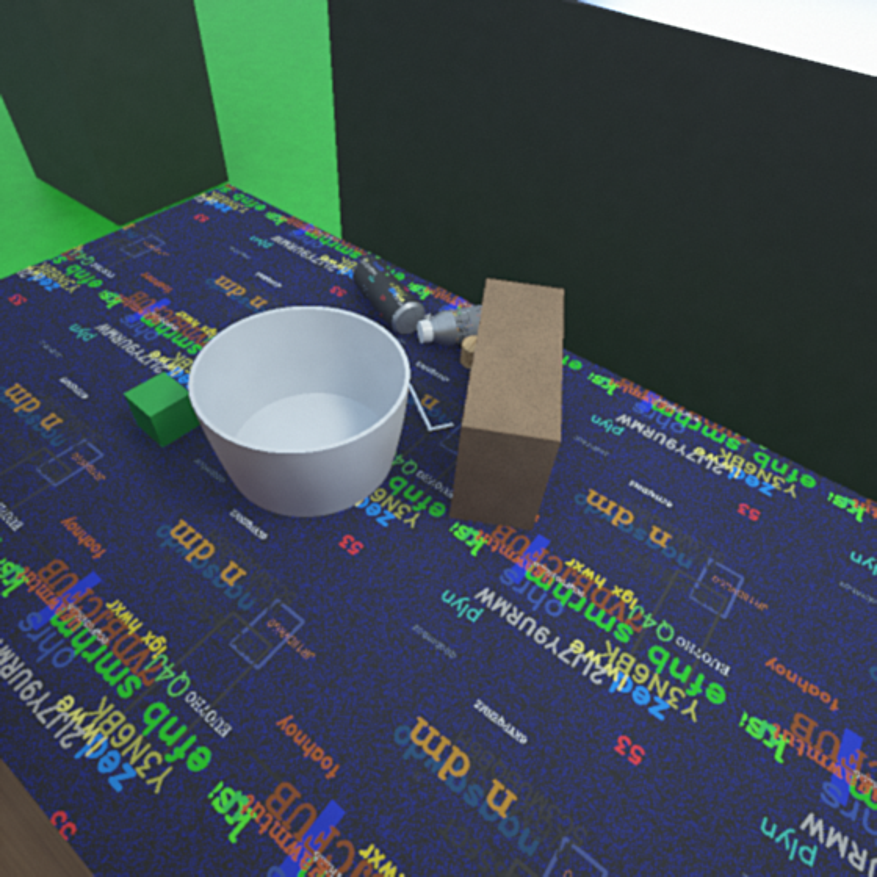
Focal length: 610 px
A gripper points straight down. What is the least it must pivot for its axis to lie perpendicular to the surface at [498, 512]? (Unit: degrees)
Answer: 90 degrees
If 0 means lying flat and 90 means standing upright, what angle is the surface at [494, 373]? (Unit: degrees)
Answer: 0 degrees
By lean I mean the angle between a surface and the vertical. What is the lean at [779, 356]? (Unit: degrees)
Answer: 0 degrees
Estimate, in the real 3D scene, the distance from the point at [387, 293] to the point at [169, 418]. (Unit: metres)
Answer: 0.34 metres
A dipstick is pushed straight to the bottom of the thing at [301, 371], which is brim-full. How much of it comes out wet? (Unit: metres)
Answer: 0.12 metres
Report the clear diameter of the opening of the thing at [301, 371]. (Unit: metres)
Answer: 0.21 metres
